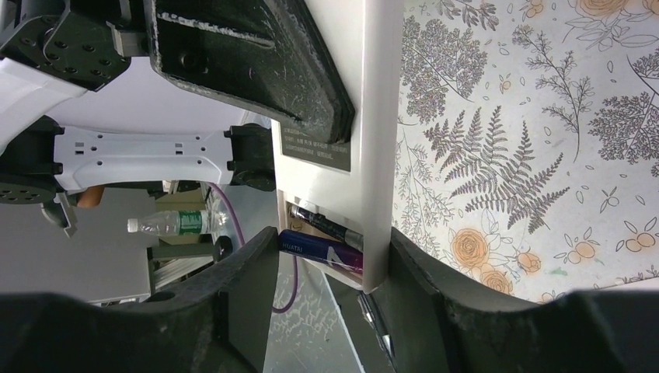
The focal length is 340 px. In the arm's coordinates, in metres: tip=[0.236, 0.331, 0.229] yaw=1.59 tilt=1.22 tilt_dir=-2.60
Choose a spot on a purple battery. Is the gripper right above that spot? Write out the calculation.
Purple battery: pixel (316, 249)
Going straight down, the gripper lands at: (330, 231)
Error right in the image ≈ 0.008 m (measured in the arm's xy plane; from this camera angle, the point appears left of the landing spot)
Error up in the image ≈ -0.006 m
Image right, in the arm's axes = (cos(yaw), sin(yaw)) = (cos(1.59), sin(1.59)) = (-0.019, 1.000)
Image up, in the arm's axes = (-sin(yaw), cos(yaw)) = (-1.000, -0.019)
Move = error right × image right + error up × image up = 0.008 × (-0.019, 1.000) + (-0.006) × (-1.000, -0.019) = (0.006, 0.008) m
New position = tip + move = (0.236, 0.331) + (0.006, 0.008) = (0.242, 0.339) m
Length of the move = √(0.006² + 0.008²) = 0.010 m
Lined up (within 0.02 m)? 0.010 < 0.02, so yes
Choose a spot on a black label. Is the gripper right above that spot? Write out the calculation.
Black label: pixel (328, 155)
Going straight down, the gripper lands at: (330, 231)
Error right in the image ≈ 0.029 m
Error up in the image ≈ 0.027 m
Image right, in the arm's axes = (cos(yaw), sin(yaw)) = (cos(1.59), sin(1.59)) = (-0.019, 1.000)
Image up, in the arm's axes = (-sin(yaw), cos(yaw)) = (-1.000, -0.019)
Move = error right × image right + error up × image up = 0.029 × (-0.019, 1.000) + 0.027 × (-1.000, -0.019) = (-0.028, 0.028) m
New position = tip + move = (0.236, 0.331) + (-0.028, 0.028) = (0.208, 0.359) m
Length of the move = √((-0.028)² + 0.028²) = 0.040 m
Lined up (within 0.02 m)? 0.040 ≥ 0.02, so no
